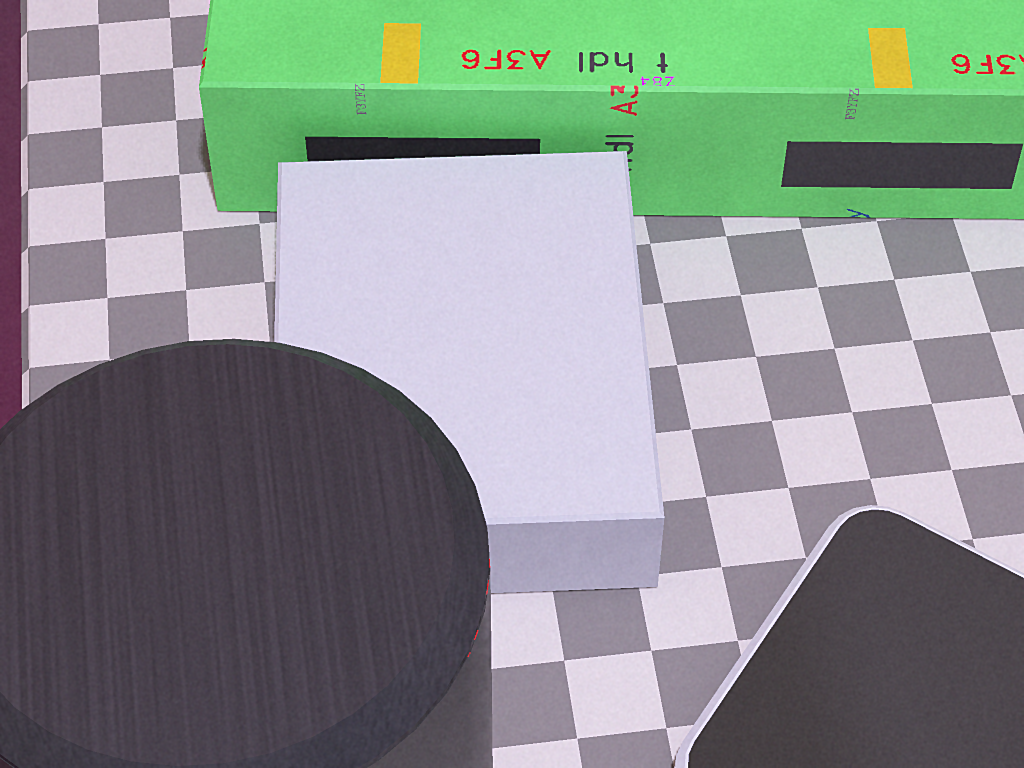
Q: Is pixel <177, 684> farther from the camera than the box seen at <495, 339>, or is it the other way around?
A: the box seen at <495, 339>
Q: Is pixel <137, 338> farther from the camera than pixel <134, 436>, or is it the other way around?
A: pixel <137, 338>
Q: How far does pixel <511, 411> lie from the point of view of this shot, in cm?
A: around 39.9 cm
